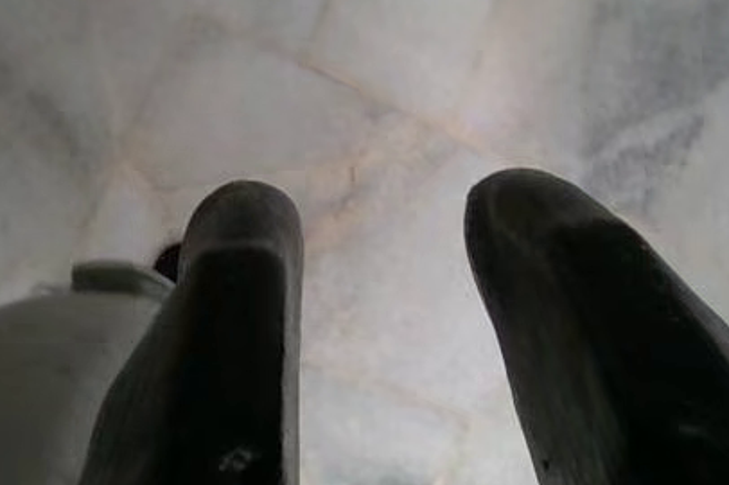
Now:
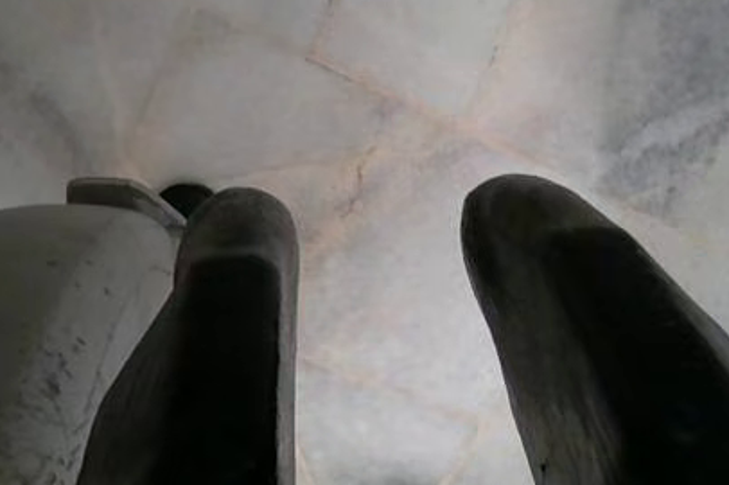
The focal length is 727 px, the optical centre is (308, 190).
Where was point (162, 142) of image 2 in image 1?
[159, 142]
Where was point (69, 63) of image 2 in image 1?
[68, 64]
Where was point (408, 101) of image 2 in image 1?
[398, 104]
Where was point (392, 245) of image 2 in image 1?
[384, 243]
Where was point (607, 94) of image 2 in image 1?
[586, 99]
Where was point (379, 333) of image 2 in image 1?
[372, 331]
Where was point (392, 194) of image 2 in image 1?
[383, 194]
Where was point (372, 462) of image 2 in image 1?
[365, 462]
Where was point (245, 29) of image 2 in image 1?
[241, 33]
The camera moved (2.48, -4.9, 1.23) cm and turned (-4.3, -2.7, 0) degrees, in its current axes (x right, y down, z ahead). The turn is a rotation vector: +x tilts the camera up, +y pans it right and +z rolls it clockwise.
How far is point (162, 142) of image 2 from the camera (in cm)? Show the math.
Match in image 1: (159, 142)
Lens distortion: small
Corrected for the turn = (159, 142) rotated by (4.3, 2.7, 0) degrees = (193, 87)
Disparity in y = 87 − 142 = -55 px
Pixels from centre = 87 − 190 = -103 px
Depth = (focal length × move down − pixels from centre × move ahead) ÷ disparity = (727 × (-4.9) − (-103) × 1.23) ÷ (-55) = (-3562.3 − (-126.69)) ÷ (-55) = -3435.61 ÷ (-55) = 62.5 cm
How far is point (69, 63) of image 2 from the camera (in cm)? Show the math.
Match in image 1: (68, 64)
Lens distortion: small
Corrected for the turn = (68, 64) rotated by (4.3, 2.7, 0) degrees = (102, 9)
Disparity in y = 9 − 63 = -54 px
Pixels from centre = 9 − 190 = -181 px
Depth = (focal length × move down − pixels from centre × move ahead) ÷ disparity = (727 × (-4.9) − (-181) × 1.23) ÷ (-54) = (-3562.3 − (-222.63)) ÷ (-54) = -3339.67 ÷ (-54) = 61.8 cm
